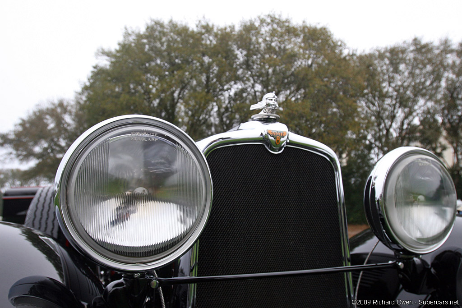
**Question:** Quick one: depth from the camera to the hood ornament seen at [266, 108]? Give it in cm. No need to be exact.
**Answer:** It's roughly 131cm from the lens.

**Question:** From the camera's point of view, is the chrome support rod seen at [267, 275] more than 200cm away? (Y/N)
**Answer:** N

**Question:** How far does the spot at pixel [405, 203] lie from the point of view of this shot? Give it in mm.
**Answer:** About 1212mm from the camera.

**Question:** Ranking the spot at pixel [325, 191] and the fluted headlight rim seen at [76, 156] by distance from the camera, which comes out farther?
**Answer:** The more distant is the spot at pixel [325, 191].

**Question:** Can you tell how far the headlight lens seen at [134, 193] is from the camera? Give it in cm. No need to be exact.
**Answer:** Depth: 96cm.

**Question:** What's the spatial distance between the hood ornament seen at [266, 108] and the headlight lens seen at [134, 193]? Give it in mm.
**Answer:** It comes to 489mm.

